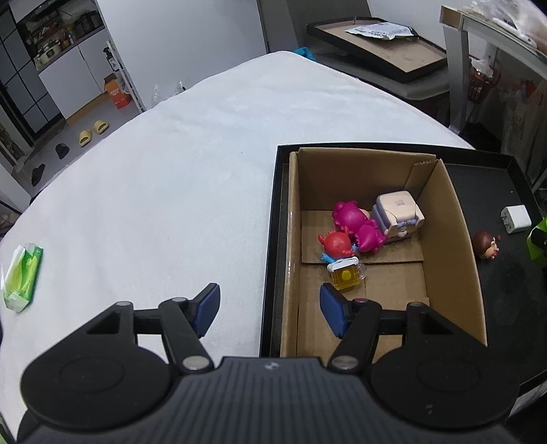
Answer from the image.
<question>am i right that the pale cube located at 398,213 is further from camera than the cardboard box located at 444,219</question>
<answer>yes</answer>
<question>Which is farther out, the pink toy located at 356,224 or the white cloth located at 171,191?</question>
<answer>white cloth</answer>
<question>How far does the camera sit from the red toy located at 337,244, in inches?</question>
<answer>9.3</answer>
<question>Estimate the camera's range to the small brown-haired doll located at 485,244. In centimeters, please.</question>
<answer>21.5</answer>
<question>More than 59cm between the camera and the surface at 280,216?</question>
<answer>no</answer>
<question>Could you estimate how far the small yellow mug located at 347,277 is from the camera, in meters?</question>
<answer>0.231</answer>
